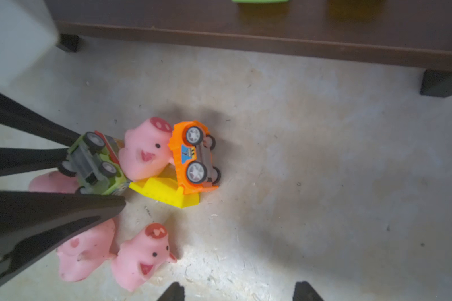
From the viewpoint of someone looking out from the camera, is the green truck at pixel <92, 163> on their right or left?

left

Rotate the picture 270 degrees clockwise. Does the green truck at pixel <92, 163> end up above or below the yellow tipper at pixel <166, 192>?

below

